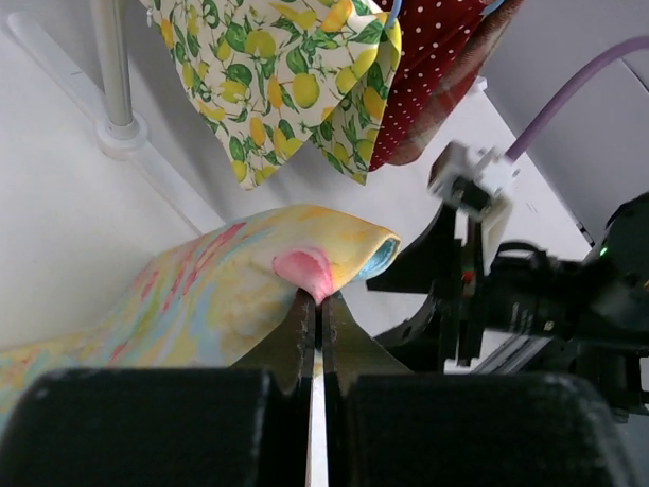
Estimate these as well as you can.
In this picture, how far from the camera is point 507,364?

56.9 cm

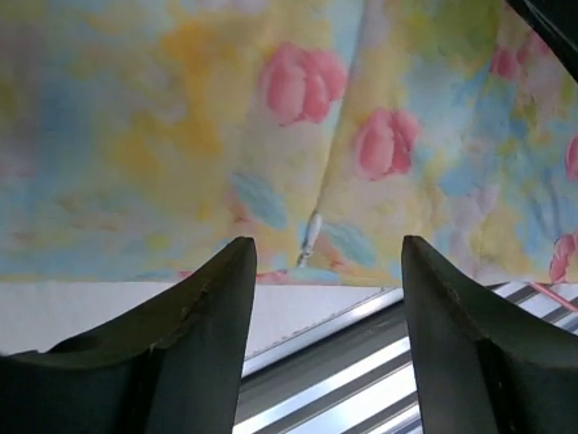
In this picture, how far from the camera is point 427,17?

19.7 cm

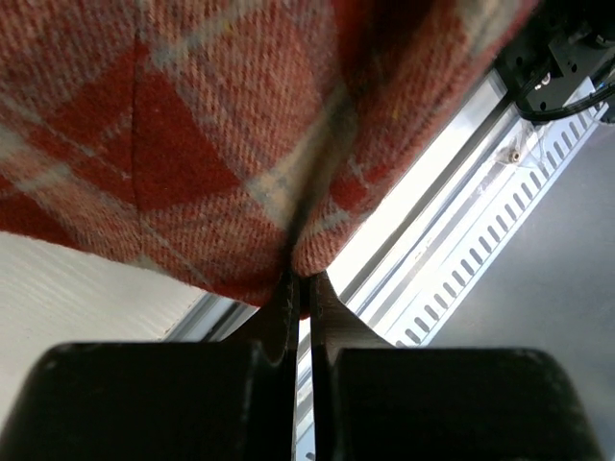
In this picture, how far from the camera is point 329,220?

12.3 cm

